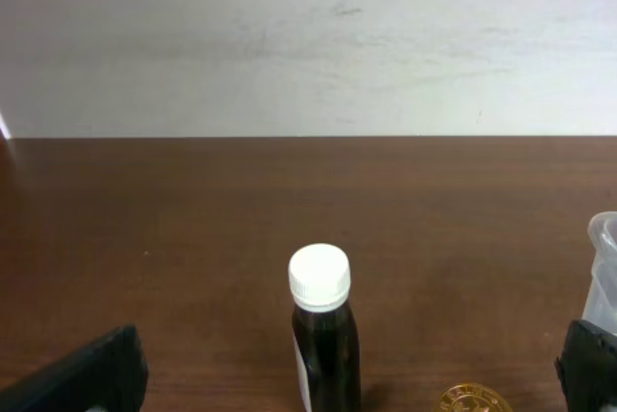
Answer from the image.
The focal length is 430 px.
[request] Am I, at my fingertips, closer than 15cm to the white cap? True or false?
[reply] true
[request] Figure out the three-component gripper-frame offset to the gold-lidded small jar. In centimetres, please.
[reply] right: 5.5cm / down: 11.1cm / forward: 6.8cm
